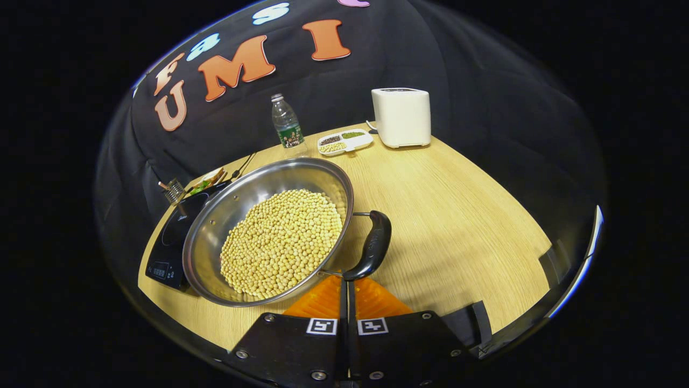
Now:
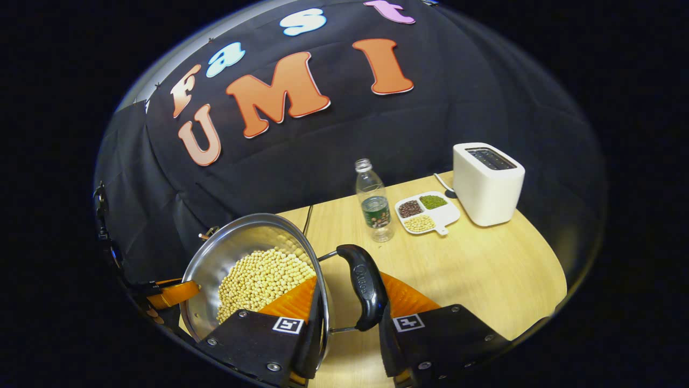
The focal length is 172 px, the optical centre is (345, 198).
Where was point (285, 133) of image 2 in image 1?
[238, 94]
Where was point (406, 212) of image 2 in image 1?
[326, 142]
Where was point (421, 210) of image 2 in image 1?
[338, 140]
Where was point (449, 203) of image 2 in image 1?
[366, 134]
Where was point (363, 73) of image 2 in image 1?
[307, 46]
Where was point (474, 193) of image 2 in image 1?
[380, 116]
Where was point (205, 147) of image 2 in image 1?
[174, 114]
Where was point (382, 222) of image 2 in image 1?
[293, 141]
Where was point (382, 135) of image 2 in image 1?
[318, 91]
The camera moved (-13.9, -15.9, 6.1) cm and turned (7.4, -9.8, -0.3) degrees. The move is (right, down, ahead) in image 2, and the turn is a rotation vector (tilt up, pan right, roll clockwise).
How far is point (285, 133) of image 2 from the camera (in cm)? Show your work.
In image 1: (238, 94)
Lens distortion: too large to triangulate
Estimated depth ≈ 55.8 cm
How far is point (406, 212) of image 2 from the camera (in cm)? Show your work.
In image 1: (326, 142)
Lens distortion: too large to triangulate
Estimated depth ≈ 44.6 cm
